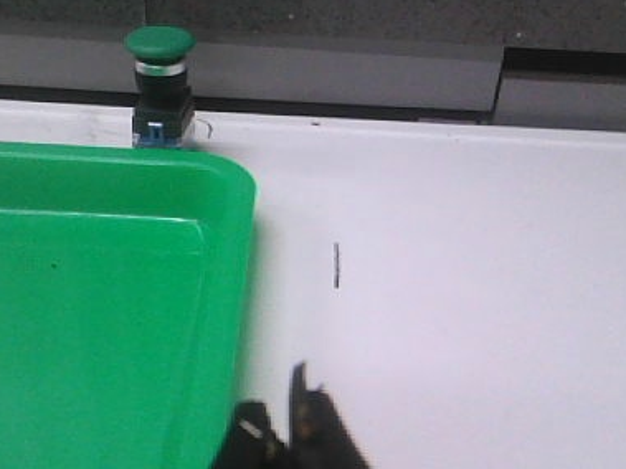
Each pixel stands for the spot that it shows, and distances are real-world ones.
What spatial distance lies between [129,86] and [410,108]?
0.19 metres

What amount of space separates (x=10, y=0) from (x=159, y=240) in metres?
0.20

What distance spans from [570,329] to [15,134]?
33.9cm

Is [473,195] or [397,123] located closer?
[473,195]

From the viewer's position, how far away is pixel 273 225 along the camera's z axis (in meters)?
0.43

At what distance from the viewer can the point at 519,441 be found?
0.31 meters

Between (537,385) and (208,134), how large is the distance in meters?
0.27

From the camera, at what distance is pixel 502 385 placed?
13.28 inches

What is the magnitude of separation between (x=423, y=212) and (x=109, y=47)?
229mm

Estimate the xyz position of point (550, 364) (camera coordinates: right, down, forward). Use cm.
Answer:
(10.0, 5.5, 34.9)

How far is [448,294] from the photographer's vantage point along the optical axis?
0.39 meters

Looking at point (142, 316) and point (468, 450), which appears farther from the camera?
point (142, 316)

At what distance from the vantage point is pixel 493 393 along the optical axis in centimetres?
33.2

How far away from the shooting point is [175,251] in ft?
1.30

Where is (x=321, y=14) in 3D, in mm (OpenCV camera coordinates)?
(5, -134, 497)

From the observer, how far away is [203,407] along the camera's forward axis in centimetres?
27.9

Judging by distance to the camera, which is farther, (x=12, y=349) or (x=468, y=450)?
(x=12, y=349)

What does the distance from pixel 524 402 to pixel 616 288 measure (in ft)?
0.32

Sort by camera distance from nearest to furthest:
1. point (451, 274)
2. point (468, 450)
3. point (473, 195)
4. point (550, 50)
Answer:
point (468, 450), point (451, 274), point (473, 195), point (550, 50)

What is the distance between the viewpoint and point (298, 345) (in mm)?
350

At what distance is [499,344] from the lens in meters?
0.36

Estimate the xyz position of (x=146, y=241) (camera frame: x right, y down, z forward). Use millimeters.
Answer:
(-84, 4, 404)

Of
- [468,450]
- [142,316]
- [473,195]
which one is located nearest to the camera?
[468,450]
